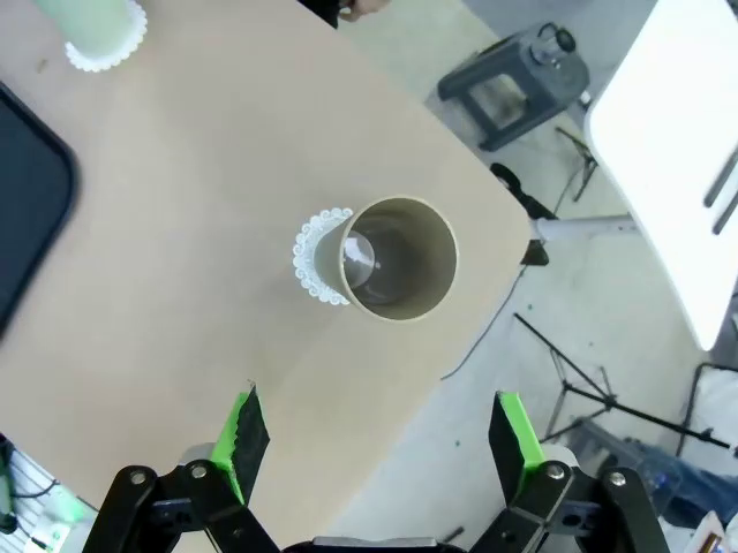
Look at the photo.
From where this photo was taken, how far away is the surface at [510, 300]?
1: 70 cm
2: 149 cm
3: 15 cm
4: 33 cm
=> 2
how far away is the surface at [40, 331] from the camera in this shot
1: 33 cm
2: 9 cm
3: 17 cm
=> 1
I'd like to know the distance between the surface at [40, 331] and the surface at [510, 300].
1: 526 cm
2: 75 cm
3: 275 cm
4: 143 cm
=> 4
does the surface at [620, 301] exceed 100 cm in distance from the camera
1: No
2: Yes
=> 2
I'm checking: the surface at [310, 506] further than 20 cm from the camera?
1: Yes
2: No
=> 1
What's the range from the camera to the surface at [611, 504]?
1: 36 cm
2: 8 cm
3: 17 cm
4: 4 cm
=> 2
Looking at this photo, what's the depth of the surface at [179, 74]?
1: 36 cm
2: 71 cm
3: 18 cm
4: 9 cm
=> 1
